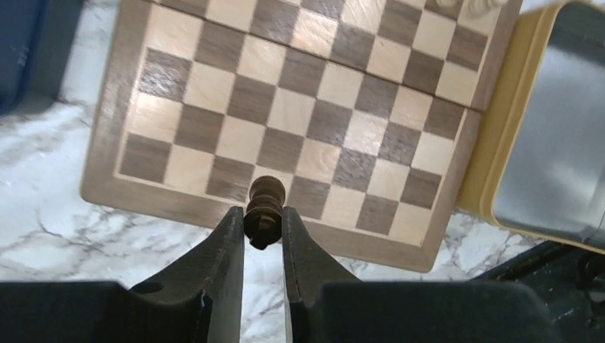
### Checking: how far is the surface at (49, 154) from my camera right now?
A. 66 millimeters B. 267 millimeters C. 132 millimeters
B.

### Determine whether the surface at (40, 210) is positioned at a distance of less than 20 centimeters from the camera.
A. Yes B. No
B.

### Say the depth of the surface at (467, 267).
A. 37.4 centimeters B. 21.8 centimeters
A.

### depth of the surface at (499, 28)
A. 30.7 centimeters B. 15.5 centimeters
A.

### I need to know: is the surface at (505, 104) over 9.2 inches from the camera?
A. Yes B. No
A.

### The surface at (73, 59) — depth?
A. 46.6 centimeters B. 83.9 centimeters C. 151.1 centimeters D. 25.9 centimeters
D.

